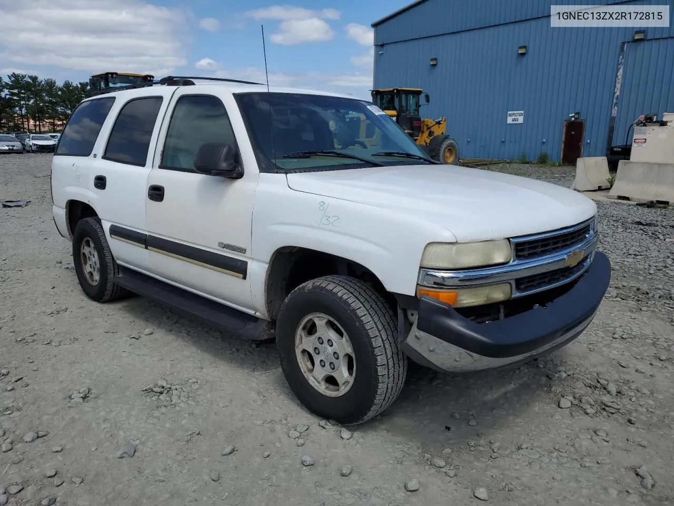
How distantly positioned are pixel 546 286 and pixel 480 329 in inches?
22.2

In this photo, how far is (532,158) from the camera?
22.5 metres

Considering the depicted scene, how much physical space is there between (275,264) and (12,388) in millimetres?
1872

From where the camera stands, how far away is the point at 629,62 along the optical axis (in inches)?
738

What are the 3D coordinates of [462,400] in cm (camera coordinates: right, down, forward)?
(77, 90, 316)

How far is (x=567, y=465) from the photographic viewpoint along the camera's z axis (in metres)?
2.53

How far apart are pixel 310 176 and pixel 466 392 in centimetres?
166

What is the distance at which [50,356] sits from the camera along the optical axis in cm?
371

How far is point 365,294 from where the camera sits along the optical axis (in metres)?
2.62

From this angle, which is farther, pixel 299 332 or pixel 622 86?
pixel 622 86

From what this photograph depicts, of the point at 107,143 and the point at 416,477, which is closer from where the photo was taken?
the point at 416,477

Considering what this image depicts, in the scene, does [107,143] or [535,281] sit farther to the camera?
[107,143]

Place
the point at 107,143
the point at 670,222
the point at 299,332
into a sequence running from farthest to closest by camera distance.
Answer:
the point at 670,222, the point at 107,143, the point at 299,332

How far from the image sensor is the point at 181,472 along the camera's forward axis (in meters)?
2.48

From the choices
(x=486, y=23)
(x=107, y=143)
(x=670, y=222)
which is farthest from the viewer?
(x=486, y=23)

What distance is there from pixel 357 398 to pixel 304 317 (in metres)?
0.52

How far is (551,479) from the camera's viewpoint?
243 cm

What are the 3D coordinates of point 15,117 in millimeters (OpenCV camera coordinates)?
(-44371, -18642, 71250)

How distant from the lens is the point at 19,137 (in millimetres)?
36094

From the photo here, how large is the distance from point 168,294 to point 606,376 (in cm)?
310

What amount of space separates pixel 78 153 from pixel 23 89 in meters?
81.7

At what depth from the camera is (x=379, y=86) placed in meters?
28.5

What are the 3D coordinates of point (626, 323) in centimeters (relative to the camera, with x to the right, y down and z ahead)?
(238, 58, 425)
